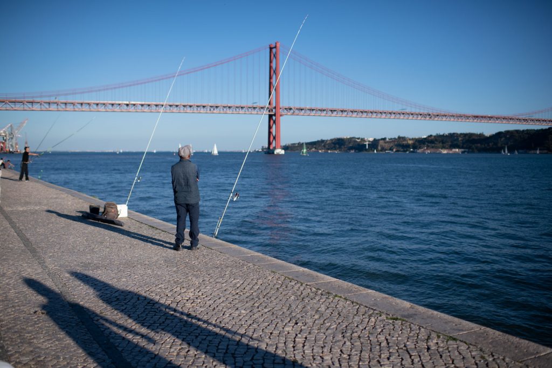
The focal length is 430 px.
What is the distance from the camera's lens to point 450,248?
9.10 meters

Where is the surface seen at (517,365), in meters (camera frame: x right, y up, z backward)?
(1.51, -1.13, -2.71)

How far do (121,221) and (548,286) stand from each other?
7.07 metres

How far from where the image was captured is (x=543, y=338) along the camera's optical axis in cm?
477

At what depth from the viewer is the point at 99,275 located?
468 centimetres

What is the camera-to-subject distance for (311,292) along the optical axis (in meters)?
4.15

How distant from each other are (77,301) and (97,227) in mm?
4084

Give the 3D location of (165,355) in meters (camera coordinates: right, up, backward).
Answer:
(-0.72, -1.13, -2.84)

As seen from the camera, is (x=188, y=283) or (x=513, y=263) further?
(x=513, y=263)

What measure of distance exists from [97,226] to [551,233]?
10.5 m

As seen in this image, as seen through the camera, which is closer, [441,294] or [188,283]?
[188,283]

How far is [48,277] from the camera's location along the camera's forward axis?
4543mm

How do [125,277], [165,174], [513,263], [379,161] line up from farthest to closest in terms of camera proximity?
[379,161]
[165,174]
[513,263]
[125,277]

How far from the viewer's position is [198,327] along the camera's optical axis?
3.31 meters

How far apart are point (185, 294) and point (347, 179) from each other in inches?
1081

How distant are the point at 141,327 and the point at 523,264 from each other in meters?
7.12

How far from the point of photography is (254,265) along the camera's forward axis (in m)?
5.18

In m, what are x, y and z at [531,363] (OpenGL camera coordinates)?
(1.61, -1.13, -2.74)

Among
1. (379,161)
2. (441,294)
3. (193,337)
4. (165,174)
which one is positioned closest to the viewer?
(193,337)

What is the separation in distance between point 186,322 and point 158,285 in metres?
1.05

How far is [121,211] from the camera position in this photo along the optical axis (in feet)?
28.0

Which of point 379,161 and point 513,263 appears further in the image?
point 379,161

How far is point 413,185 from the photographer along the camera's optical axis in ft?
85.6
